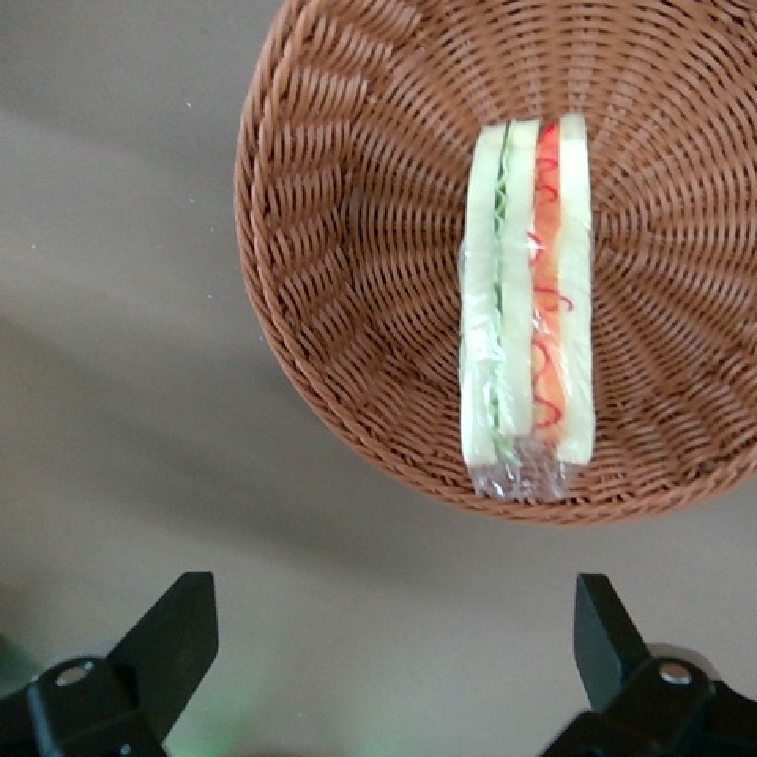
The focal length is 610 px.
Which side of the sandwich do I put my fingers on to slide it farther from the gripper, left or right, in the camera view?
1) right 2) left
2
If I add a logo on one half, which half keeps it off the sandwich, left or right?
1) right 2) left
2
